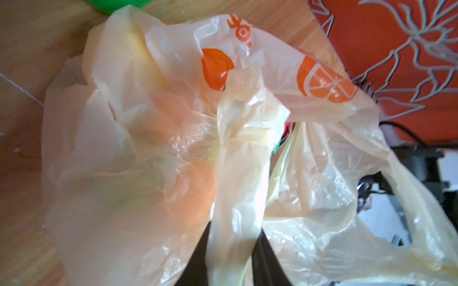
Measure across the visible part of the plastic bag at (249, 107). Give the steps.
Actual size ≈ 15.0 cm
Edges: (249, 24), (250, 254)
Size in the image = √((250 - 249)² + (254 - 24)²) = 230 px
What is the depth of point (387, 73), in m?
0.489
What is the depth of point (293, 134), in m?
0.237
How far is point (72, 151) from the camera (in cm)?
11.0
